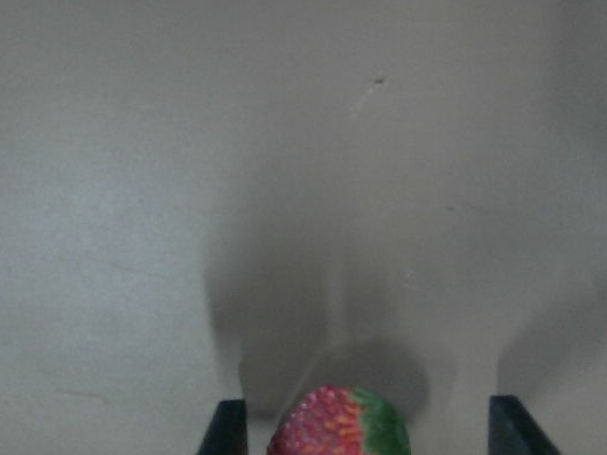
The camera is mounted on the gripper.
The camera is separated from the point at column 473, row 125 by 13.1 cm.
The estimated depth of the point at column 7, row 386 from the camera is 15.1 cm.
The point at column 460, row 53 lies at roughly 12.5 cm from the camera.
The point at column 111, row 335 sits 14.7 cm from the camera.
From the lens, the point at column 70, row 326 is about 14.6 cm away.
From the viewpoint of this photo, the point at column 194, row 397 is 15.3 cm away.
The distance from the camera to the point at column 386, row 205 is 13.7 cm.
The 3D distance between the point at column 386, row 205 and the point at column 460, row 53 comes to 4.0 cm.
